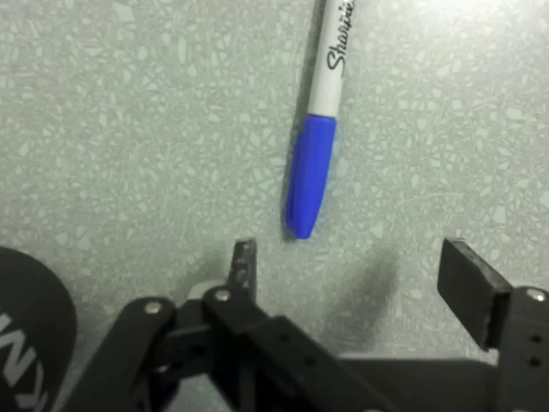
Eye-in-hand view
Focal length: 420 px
What distance is pixel (58, 301) from the camera at? No need to be exact. Write numbers in words. One hundred sixty-eight millimetres.
For this image, determine the depth of pixel (446, 135). No need to be exact. Write numbers in words. One hundred seventy-nine millimetres.
Give me the depth of pixel (86, 110). No need to be exact. Write numbers in words. One hundred sixty-eight millimetres.
I'm checking: pixel (186, 108) further than 200 millimetres from the camera? No.
Range to pixel (536, 273)? No need to be exact. Write numbers in words. One hundred ninety-five millimetres.
